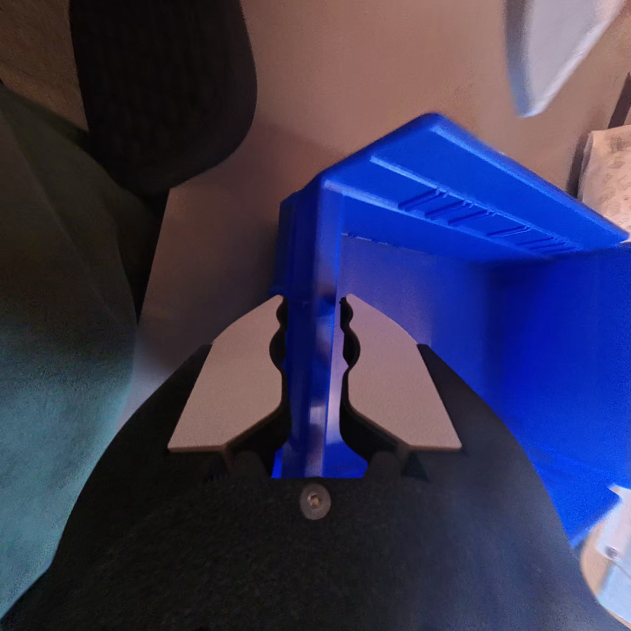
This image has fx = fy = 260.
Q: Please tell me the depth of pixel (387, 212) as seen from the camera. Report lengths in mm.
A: 166 millimeters
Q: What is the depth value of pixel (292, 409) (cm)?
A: 14.3 centimeters
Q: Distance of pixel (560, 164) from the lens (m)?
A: 0.390 meters
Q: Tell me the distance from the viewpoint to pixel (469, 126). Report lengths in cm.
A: 29.7 centimeters
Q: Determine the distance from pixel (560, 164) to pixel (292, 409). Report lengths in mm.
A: 525 millimeters
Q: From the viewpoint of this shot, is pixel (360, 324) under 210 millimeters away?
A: Yes
